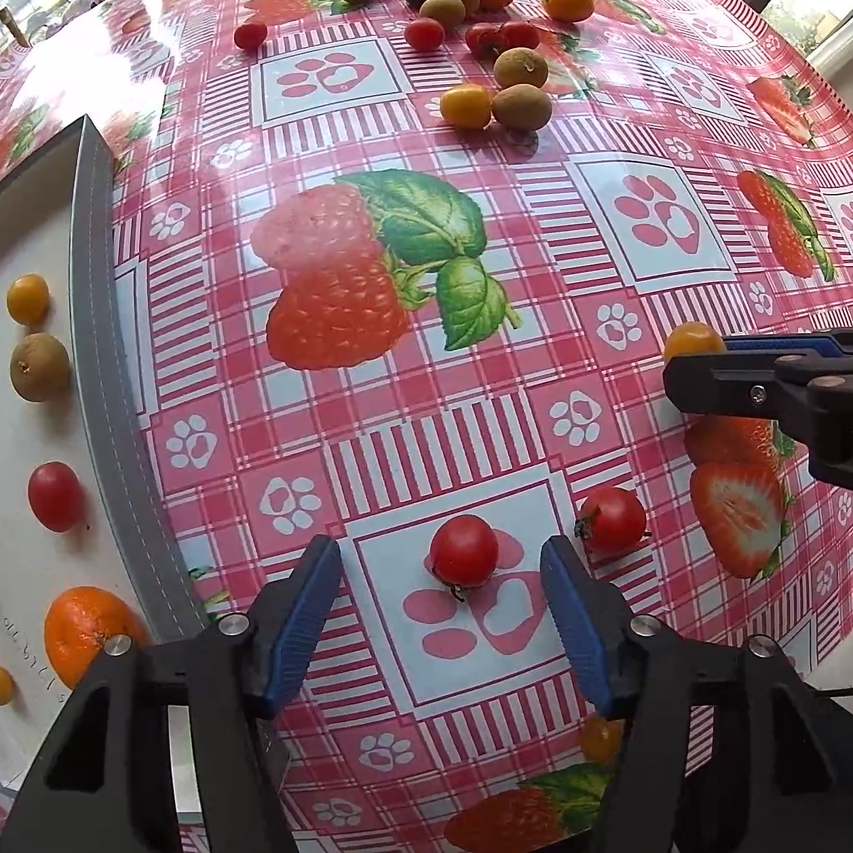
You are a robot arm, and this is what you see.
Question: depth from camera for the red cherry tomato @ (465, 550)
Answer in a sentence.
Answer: It's 11.4 cm away.

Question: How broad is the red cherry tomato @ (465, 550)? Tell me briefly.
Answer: Approximately 2.2 cm.

